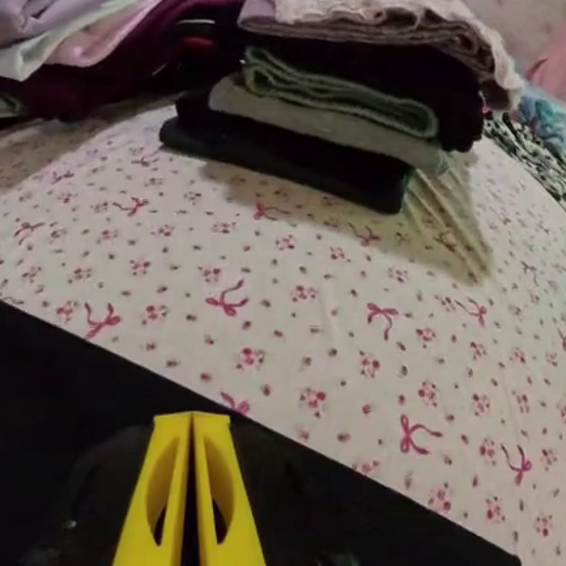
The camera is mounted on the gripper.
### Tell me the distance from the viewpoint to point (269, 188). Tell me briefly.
Maybe 14.6 inches.

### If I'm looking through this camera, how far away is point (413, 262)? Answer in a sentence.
Its depth is about 13.2 inches.

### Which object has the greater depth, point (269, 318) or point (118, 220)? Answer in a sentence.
It's point (118, 220).

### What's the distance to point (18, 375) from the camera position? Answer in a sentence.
It's roughly 7.4 inches from the lens.

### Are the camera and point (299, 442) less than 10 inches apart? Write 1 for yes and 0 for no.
1

